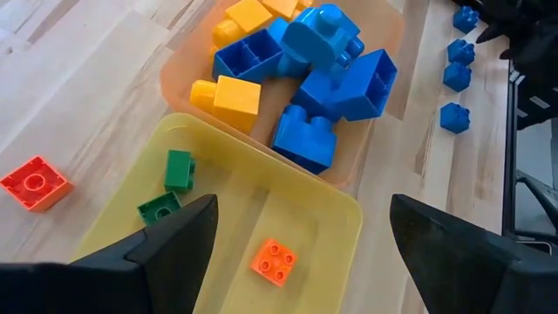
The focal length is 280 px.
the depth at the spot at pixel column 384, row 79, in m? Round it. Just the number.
0.28
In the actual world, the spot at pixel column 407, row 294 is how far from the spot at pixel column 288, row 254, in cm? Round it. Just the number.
16
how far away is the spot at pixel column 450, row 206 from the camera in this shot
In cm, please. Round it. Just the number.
36
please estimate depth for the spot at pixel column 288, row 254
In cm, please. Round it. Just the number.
26
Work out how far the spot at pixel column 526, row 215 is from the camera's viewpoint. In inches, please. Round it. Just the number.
56
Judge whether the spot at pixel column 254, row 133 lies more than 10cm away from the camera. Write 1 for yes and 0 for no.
1
